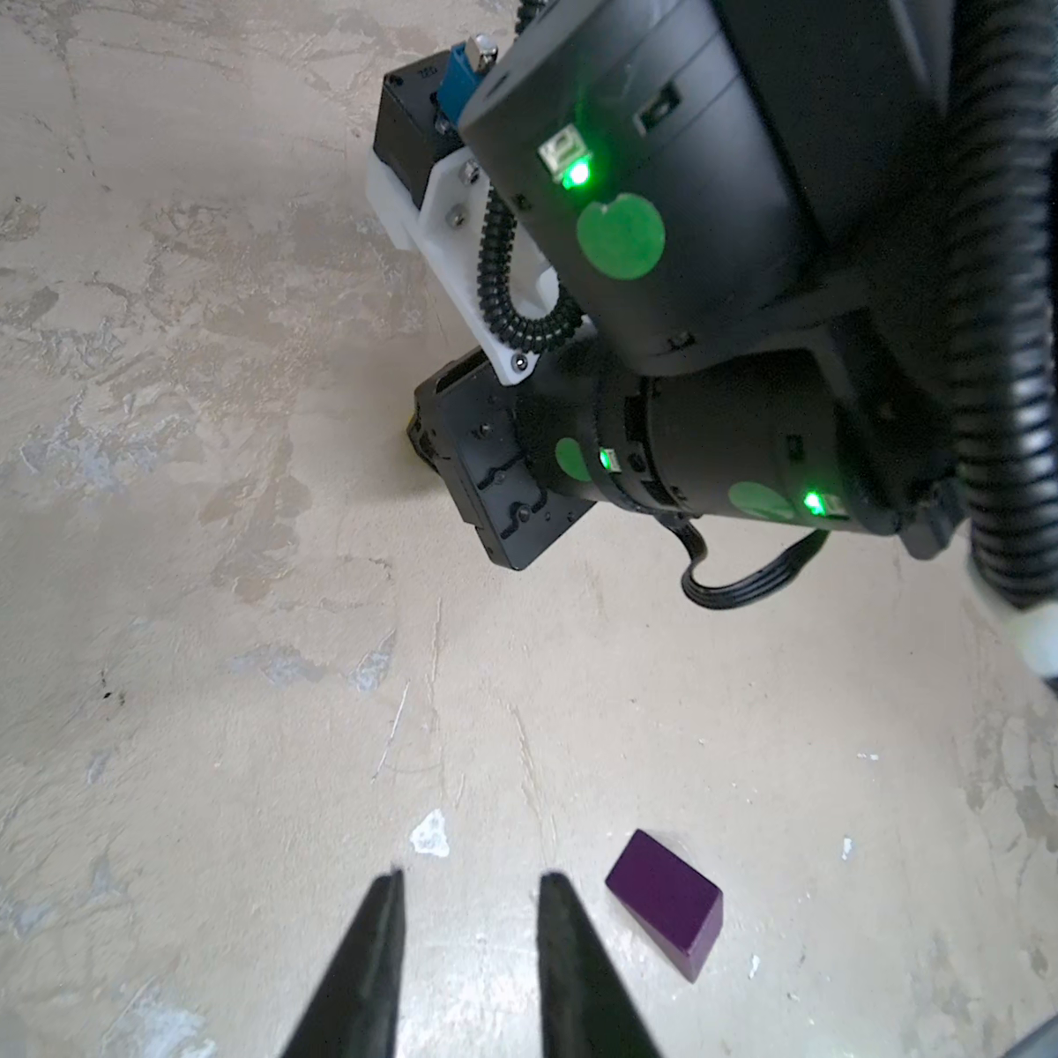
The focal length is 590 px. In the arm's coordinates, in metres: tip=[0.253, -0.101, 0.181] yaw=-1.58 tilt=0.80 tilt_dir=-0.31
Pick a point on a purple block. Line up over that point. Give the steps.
Purple block: pixel (668, 894)
Where the gripper would land: (351, 756)
Gap right in the picture ≈ 0.138 m
Gap up in the picture ≈ -0.056 m
Picture right, in the arm's axes = (cos(yaw), sin(yaw)) = (cos(-1.58), sin(-1.58)) = (-0.009, -1.000)
Picture up, in the arm's axes = (-sin(yaw), cos(yaw)) = (1.000, -0.009)
Move = gap right × picture right + gap up × picture up = 0.138 × (-0.009, -1.000) + (-0.056) × (1.000, -0.009) = (-0.057, -0.137) m
Goal = tip + move = (0.253, -0.101) + (-0.057, -0.137) = (0.196, -0.238) m
Length of the move = √((-0.057)² + (-0.137)²) = 0.148 m
Lined up to begin with (within 0.02 m)? 0.148 ≥ 0.02, so no
